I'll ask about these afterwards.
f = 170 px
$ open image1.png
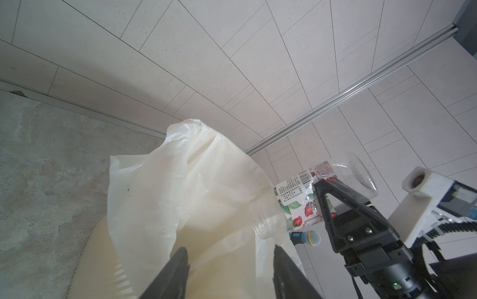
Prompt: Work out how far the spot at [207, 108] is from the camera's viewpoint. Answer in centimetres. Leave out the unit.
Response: 58.0

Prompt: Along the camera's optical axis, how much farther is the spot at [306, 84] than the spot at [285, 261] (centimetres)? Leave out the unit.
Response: 53.0

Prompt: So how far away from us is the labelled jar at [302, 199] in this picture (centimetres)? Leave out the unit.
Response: 25.7

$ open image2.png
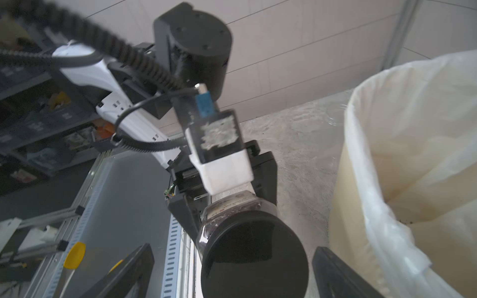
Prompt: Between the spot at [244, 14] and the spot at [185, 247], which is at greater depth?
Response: spot at [244, 14]

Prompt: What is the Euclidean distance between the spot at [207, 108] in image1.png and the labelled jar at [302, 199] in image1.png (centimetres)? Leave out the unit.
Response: 43.5

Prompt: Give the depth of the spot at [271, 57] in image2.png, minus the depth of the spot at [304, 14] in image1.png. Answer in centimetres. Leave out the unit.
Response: 23.5

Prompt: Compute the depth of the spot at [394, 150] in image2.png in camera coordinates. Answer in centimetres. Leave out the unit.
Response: 27.5

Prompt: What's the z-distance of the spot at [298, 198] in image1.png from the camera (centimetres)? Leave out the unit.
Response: 25.8

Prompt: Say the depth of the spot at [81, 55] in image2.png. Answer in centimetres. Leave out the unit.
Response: 22.1

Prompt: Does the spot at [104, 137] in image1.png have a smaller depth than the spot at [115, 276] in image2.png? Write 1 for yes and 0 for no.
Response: 0

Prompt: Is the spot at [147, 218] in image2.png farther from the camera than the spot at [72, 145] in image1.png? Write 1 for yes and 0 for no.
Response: 1

